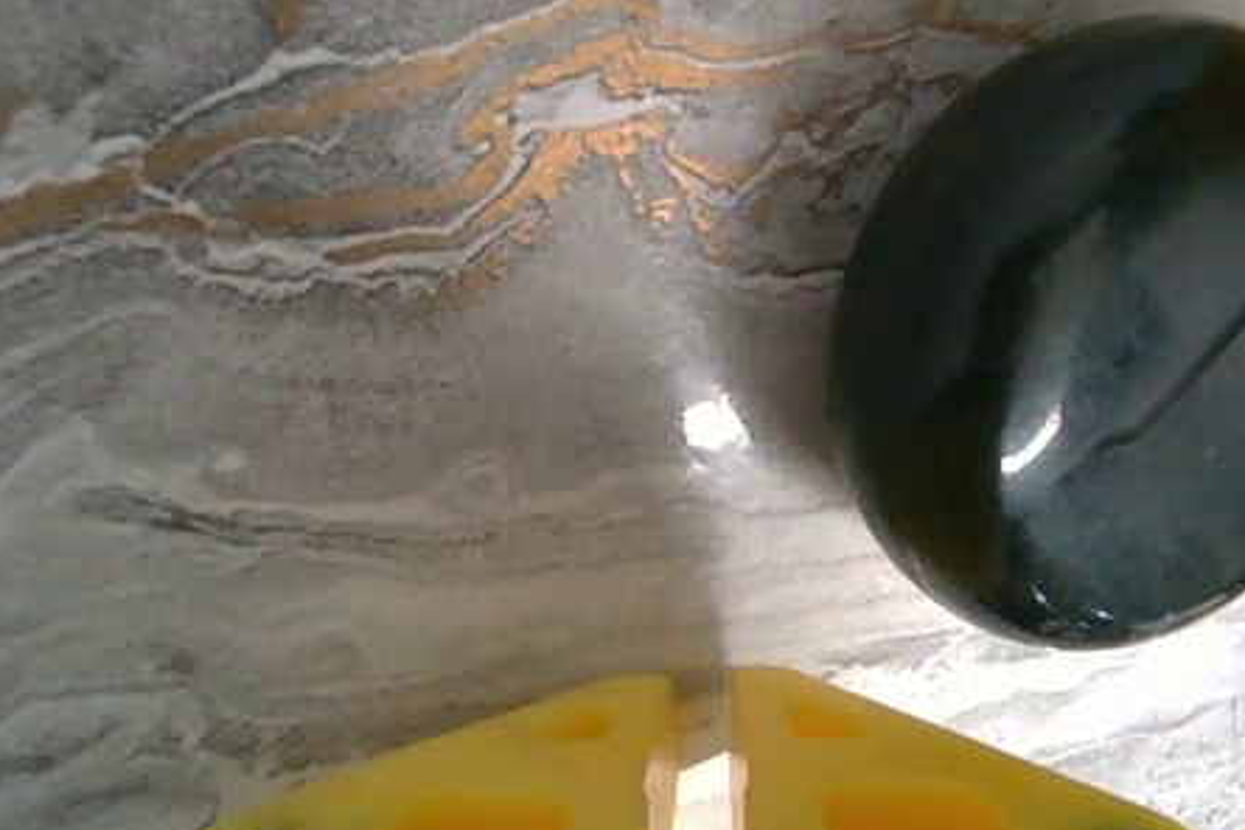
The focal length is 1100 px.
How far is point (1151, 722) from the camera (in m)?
0.122
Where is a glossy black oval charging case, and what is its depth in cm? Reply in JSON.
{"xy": [1128, 326], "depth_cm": 7.1}
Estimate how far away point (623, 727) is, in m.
0.076
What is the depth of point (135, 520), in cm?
7.1
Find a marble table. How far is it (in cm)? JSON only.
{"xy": [189, 337], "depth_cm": 6.8}
